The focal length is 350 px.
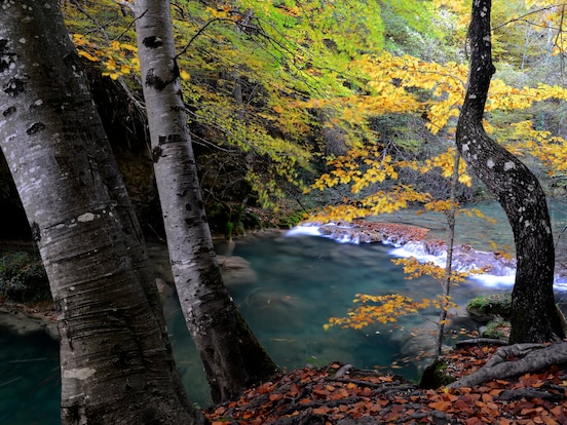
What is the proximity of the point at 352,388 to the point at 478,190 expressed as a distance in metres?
19.7

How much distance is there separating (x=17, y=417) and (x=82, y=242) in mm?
5461

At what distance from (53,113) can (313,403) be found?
251 centimetres

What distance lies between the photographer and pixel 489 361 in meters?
2.91

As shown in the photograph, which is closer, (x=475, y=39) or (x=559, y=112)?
(x=475, y=39)

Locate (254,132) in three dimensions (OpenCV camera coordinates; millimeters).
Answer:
(-587, -1600, 7123)

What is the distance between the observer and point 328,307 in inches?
351

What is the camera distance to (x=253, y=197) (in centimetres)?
1560

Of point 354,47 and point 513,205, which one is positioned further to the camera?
point 354,47

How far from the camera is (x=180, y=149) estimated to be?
324cm

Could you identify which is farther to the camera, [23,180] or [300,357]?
[300,357]

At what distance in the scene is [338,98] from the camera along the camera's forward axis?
5.09m

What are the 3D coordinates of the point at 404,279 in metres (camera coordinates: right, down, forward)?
(3.55, 1.98, 10.34)

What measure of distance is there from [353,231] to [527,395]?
1274 centimetres

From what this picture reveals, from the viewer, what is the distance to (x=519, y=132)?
5485 millimetres

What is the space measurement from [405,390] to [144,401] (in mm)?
2353

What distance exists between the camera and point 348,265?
38.6ft

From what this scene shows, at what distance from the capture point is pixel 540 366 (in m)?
2.62

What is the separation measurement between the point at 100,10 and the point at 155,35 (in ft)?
16.3

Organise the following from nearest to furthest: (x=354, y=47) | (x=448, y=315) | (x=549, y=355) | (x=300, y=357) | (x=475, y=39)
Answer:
1. (x=549, y=355)
2. (x=475, y=39)
3. (x=354, y=47)
4. (x=300, y=357)
5. (x=448, y=315)

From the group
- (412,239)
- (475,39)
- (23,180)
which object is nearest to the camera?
(23,180)

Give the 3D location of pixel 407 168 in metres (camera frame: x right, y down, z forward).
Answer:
(5.75, -2.03, 16.34)

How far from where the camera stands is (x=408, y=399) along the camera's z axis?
270cm
